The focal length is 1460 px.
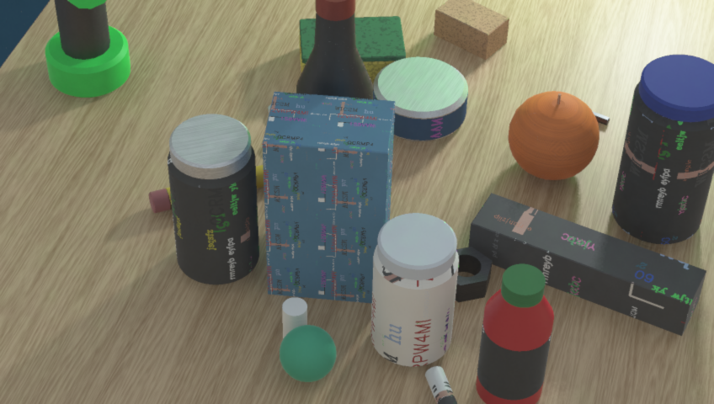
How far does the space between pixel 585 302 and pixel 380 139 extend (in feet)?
0.767

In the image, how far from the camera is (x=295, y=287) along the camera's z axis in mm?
1157

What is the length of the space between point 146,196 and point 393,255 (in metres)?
0.291

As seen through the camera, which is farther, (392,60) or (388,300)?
(392,60)

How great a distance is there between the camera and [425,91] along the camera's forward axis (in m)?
1.298

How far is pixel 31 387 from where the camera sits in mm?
1095

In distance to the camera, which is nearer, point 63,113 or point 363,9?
point 63,113

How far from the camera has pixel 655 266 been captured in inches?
45.05

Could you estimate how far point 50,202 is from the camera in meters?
1.239

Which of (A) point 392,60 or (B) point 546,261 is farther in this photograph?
(A) point 392,60

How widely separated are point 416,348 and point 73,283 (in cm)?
28.6

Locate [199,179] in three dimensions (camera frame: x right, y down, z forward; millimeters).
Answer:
(-117, -17, 1093)

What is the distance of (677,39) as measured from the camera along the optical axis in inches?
55.78

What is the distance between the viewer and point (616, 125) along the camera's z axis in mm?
1323

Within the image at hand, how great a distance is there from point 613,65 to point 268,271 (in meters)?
0.434

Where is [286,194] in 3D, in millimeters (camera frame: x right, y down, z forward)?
(-52, -5, 1088)

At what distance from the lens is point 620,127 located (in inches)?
52.02
